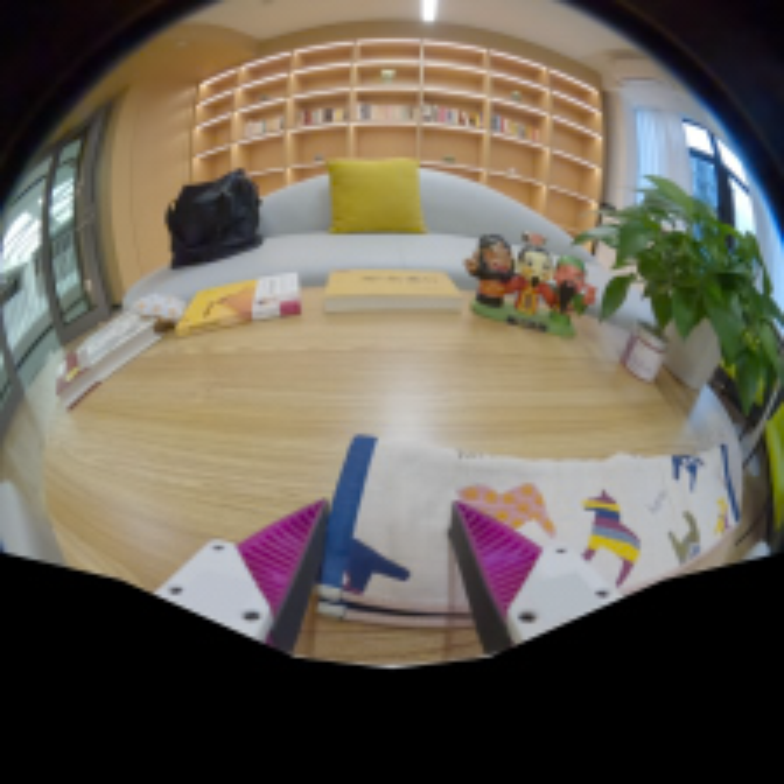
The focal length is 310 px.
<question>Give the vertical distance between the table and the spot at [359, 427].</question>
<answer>~0.0 centimeters</answer>
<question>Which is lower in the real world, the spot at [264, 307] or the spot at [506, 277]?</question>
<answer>the spot at [264, 307]</answer>
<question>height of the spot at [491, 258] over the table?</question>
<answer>~9.3 centimeters</answer>
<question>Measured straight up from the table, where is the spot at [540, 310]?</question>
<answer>~2.0 centimeters</answer>
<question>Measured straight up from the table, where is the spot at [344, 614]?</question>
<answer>~0.0 centimeters</answer>
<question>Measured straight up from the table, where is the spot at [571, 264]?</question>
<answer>~11.0 centimeters</answer>
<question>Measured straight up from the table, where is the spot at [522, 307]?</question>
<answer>~2.2 centimeters</answer>
